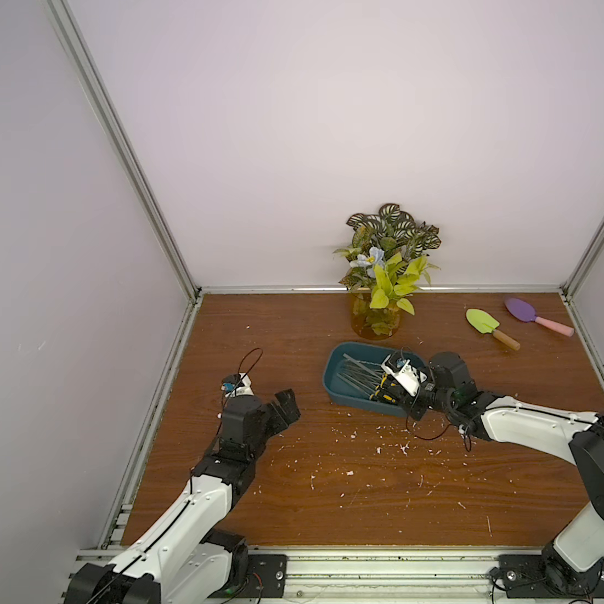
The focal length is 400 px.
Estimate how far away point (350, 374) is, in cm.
104.1
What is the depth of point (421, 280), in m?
0.982
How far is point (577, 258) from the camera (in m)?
1.185
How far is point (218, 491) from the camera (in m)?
0.578
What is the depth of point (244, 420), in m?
0.644
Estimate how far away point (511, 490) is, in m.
0.854
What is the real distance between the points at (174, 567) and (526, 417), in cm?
50.9
